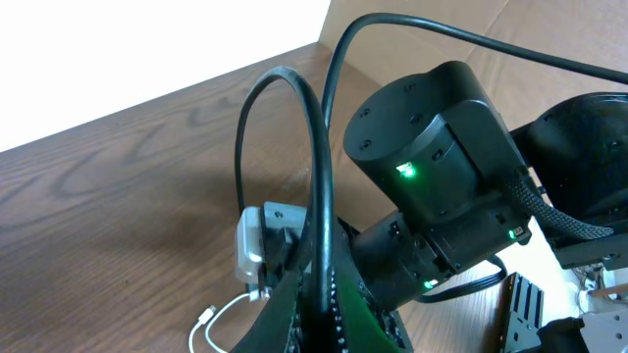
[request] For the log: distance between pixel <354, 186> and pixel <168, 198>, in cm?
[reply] 34.1 centimeters
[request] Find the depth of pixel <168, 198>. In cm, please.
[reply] 48.8 centimeters
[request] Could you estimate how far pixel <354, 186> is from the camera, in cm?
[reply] 64.1 centimeters
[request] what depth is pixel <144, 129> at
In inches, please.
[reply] 21.9 inches
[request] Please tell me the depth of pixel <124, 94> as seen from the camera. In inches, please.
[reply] 21.7 inches
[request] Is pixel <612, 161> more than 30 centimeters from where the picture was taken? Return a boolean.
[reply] false
